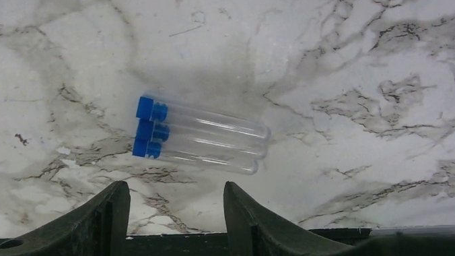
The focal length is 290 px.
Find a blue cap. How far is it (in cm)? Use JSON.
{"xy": [151, 110], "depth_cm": 16.9}
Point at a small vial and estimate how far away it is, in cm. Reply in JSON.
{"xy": [147, 149], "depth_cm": 18.1}
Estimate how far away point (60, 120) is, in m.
0.180
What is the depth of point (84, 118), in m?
0.180
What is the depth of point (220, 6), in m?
0.149
